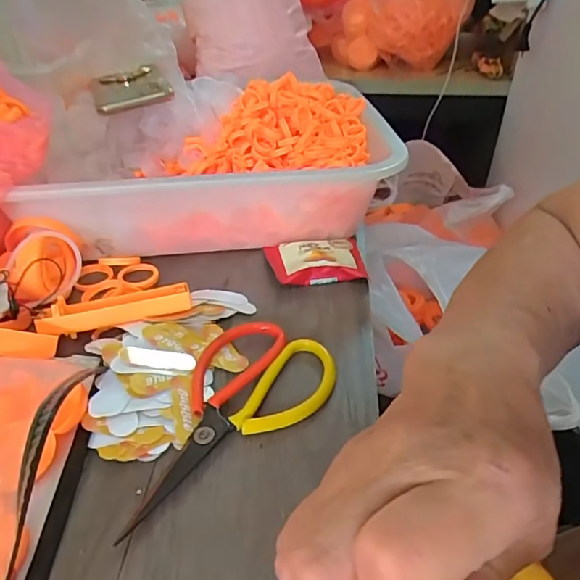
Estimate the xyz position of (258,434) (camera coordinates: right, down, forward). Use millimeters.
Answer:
(-19, 89, 317)

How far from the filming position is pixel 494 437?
0.145 meters

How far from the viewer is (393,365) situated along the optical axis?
636 millimetres

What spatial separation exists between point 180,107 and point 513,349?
1.488 feet

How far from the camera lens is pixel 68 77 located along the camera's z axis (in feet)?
1.896

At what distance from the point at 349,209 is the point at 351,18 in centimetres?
66.6

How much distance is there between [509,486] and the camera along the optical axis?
0.132m

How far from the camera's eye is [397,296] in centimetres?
60.1

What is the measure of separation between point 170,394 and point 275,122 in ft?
1.054

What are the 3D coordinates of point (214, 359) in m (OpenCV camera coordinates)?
(-0.054, 0.050, 0.370)

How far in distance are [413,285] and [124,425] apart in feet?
1.958

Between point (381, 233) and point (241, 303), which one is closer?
point (241, 303)

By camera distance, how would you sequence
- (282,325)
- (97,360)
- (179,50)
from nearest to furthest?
1. (97,360)
2. (282,325)
3. (179,50)

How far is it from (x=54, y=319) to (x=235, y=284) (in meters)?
0.145

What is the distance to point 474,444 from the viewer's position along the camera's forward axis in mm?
143

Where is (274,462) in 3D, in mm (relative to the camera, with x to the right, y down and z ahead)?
(-9, 101, 305)

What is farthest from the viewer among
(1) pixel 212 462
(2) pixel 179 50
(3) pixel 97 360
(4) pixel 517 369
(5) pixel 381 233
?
(2) pixel 179 50

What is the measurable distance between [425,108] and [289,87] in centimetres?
47.6

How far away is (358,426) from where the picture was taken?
0.326 metres

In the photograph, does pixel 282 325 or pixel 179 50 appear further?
pixel 179 50

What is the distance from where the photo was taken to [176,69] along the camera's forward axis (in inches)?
25.39

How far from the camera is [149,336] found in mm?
362
